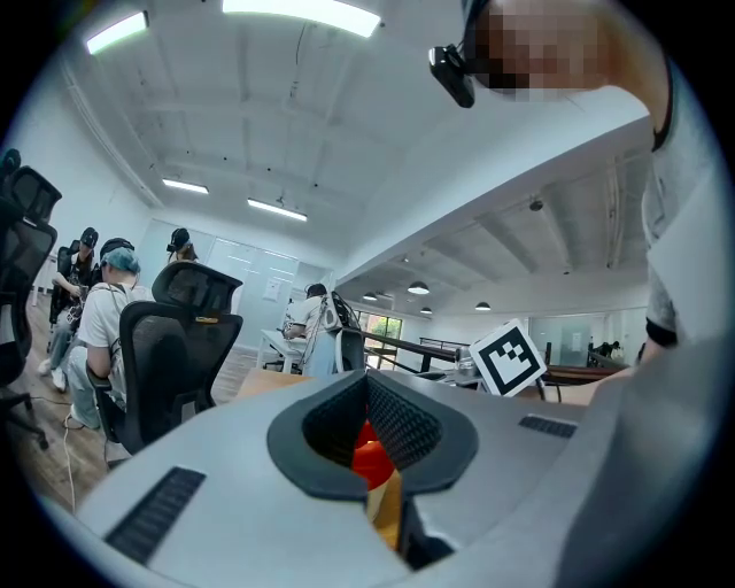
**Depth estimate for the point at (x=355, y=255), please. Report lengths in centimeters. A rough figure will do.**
Approximately 370 centimeters.

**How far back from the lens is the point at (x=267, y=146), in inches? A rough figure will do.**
Estimated at 92 inches.

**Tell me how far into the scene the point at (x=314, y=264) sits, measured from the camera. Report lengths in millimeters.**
About 4267 millimeters from the camera.

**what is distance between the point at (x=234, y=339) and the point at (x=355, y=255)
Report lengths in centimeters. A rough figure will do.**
My estimate is 320 centimeters.

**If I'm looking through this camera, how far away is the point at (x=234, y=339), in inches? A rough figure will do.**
Somewhere near 27 inches.

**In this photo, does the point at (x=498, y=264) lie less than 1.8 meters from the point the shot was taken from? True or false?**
False

